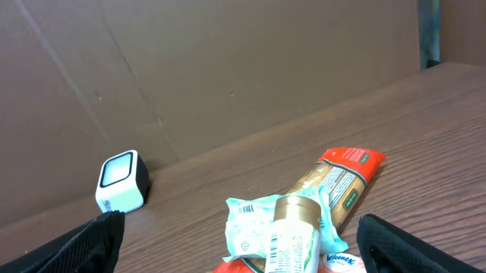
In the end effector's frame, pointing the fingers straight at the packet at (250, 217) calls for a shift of 0.011 m to the right and 0.136 m down.
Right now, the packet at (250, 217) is 0.203 m from the gripper tips.
